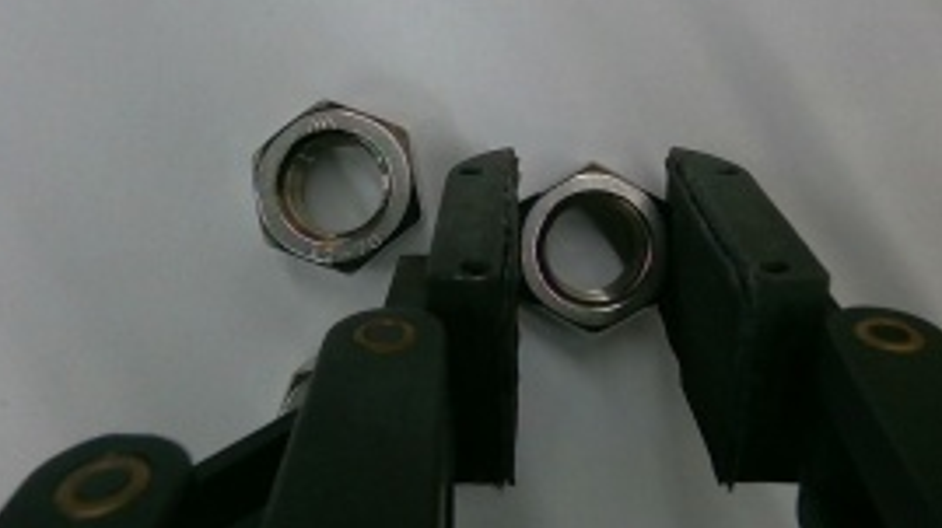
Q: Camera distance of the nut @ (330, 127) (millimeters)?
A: 103 mm
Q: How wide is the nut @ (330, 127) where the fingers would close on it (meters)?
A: 0.023 m
